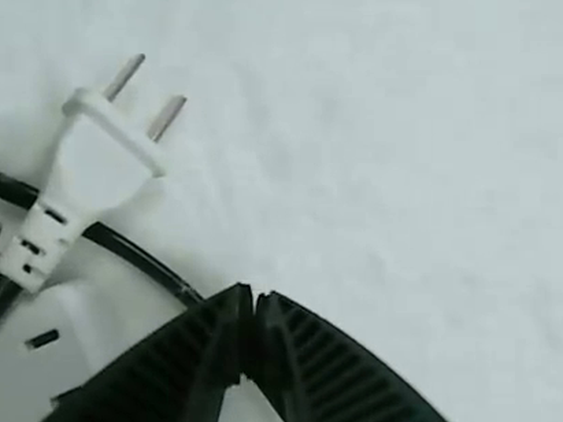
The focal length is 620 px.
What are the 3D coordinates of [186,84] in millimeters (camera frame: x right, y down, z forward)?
(-21, -28, 140)

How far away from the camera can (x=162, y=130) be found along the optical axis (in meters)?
0.135

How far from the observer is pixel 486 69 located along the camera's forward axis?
0.143 meters

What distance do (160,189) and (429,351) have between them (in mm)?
71

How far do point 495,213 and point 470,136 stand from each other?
1.9 centimetres

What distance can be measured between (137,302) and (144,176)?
0.099 feet

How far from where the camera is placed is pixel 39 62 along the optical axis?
138mm

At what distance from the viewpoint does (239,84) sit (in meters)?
0.140

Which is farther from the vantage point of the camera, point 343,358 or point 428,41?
point 428,41

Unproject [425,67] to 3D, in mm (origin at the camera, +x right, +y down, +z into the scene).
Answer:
(33, -33, 142)

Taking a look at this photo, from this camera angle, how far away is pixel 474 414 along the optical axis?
140mm

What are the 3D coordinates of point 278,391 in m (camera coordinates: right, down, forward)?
(-0.001, 0.035, 0.118)

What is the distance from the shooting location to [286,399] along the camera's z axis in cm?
10.7

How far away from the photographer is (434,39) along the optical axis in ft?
0.467

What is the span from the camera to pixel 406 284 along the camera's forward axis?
141mm

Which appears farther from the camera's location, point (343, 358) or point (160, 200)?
point (160, 200)

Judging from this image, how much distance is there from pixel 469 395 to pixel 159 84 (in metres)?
0.100

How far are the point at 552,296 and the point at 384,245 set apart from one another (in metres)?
0.041

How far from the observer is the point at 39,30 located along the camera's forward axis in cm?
13.9

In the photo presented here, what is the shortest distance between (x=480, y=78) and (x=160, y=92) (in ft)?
0.239
